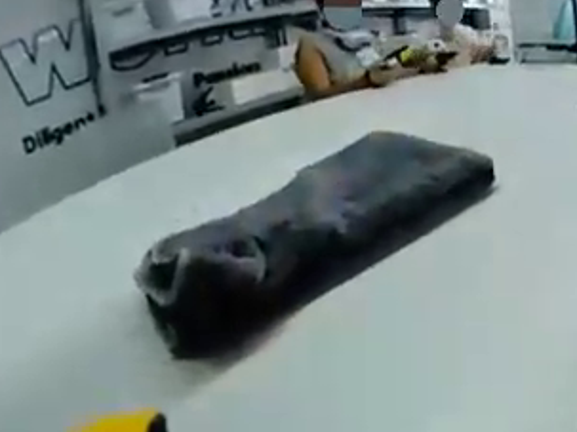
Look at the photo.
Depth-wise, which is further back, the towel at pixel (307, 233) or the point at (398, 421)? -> The towel at pixel (307, 233)
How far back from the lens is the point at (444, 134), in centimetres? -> About 63.0 centimetres
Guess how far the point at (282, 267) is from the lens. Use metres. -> About 0.290 metres
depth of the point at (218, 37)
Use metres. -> About 3.130 metres
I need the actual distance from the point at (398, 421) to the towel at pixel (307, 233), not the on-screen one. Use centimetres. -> About 16.3 centimetres
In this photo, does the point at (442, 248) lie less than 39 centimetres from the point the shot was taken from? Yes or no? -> Yes
